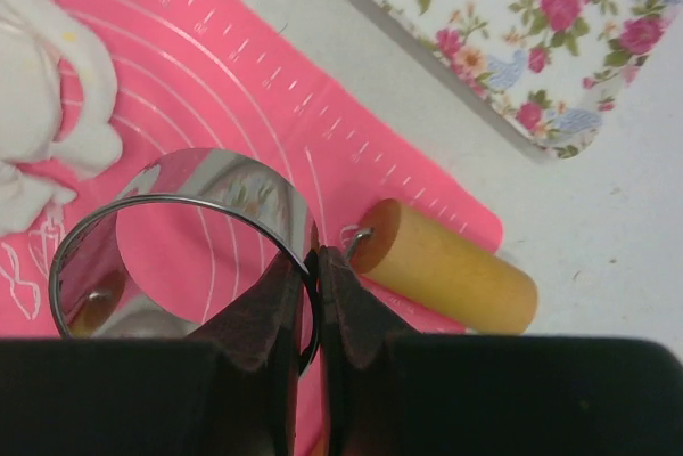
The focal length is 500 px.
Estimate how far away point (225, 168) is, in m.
0.139
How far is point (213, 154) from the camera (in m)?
0.147
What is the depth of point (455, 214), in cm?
27.0
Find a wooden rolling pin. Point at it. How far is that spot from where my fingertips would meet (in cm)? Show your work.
Where the fingertips would meet: at (309, 256), depth: about 14.9 cm
Wooden rolling pin: at (444, 268), depth: about 22.8 cm
Ahead = object depth - fingertip depth = 22.8 - 14.9 = 7.9 cm
Right of the fingertips: about 6.1 cm
Down from the fingertips: about 1.6 cm
Distance = sqrt(ahead^2 + right^2 + down^2) = sqrt(7.9^2 + 6.1^2 + 1.6^2) = 10.1 cm
